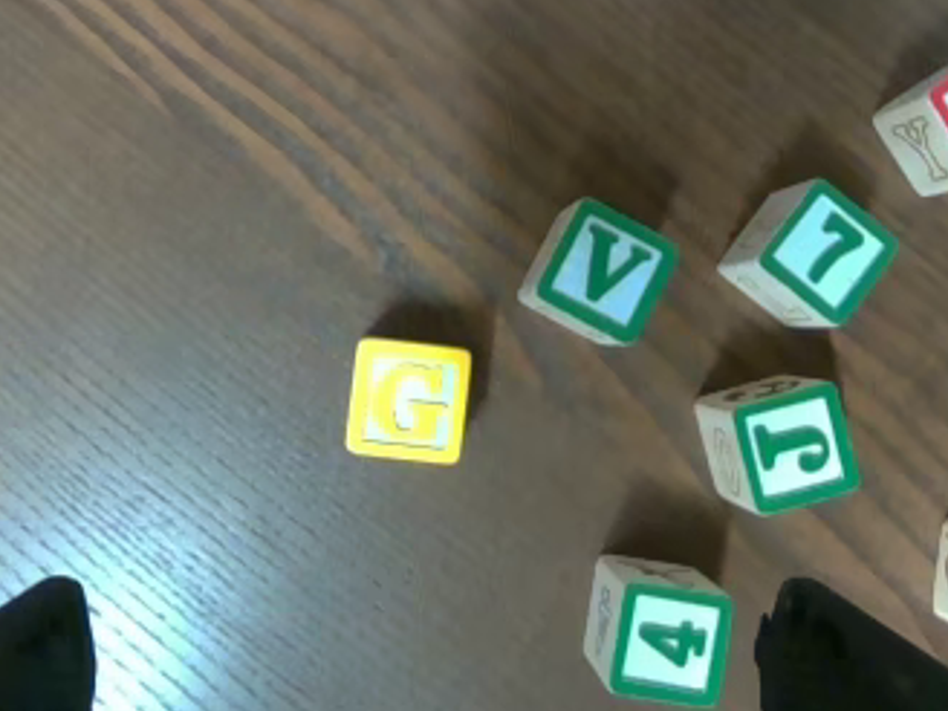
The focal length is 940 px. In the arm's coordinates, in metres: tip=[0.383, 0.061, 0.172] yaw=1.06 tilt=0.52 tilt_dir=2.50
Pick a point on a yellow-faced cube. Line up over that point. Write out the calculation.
Yellow-faced cube: pixel (408, 388)
Where the gripper would land: (371, 462)
Error right in the picture ≈ 0.010 m
Error up in the picture ≈ 0.019 m
Picture right, in the arm's axes = (cos(yaw), sin(yaw)) = (cos(1.06), sin(1.06)) = (0.489, 0.872)
Picture up, in the arm's axes = (-sin(yaw), cos(yaw)) = (-0.872, 0.489)
Move = error right × picture right + error up × picture up = 0.010 × (0.489, 0.872) + 0.019 × (-0.872, 0.489) = (-0.012, 0.018) m
New position = tip + move = (0.383, 0.061) + (-0.012, 0.018) = (0.371, 0.079) m
Length of the move = √((-0.012)² + 0.018²) = 0.022 m
Already lined up (within 0.02 m)? 0.022 ≥ 0.02, so no
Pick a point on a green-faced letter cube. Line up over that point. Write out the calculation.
Green-faced letter cube: pixel (776, 429)
Where the gripper would land: (371, 462)
Error right in the picture ≈ 0.107 m
Error up in the picture ≈ 0.009 m
Picture right, in the arm's axes = (cos(yaw), sin(yaw)) = (cos(1.06), sin(1.06)) = (0.489, 0.872)
Picture up, in the arm's axes = (-sin(yaw), cos(yaw)) = (-0.872, 0.489)
Move = error right × picture right + error up × picture up = 0.107 × (0.489, 0.872) + 0.009 × (-0.872, 0.489) = (0.044, 0.098) m
New position = tip + move = (0.383, 0.061) + (0.044, 0.098) = (0.427, 0.159) m
Length of the move = √(0.044² + 0.098²) = 0.107 m
Already lined up (within 0.02 m)? 0.107 ≥ 0.02, so no
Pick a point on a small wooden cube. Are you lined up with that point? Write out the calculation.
Small wooden cube: pixel (660, 614)
Where the gripper would land: (371, 462)
Error right in the picture ≈ 0.077 m
Error up in the picture ≈ -0.039 m
Picture right, in the arm's axes = (cos(yaw), sin(yaw)) = (cos(1.06), sin(1.06)) = (0.489, 0.872)
Picture up, in the arm's axes = (-sin(yaw), cos(yaw)) = (-0.872, 0.489)
Move = error right × picture right + error up × picture up = 0.077 × (0.489, 0.872) + (-0.039) × (-0.872, 0.489) = (0.072, 0.048) m
New position = tip + move = (0.383, 0.061) + (0.072, 0.048) = (0.455, 0.109) m
Length of the move = √(0.072² + 0.048²) = 0.087 m
Lined up (within 0.02 m)? 0.087 ≥ 0.02, so no
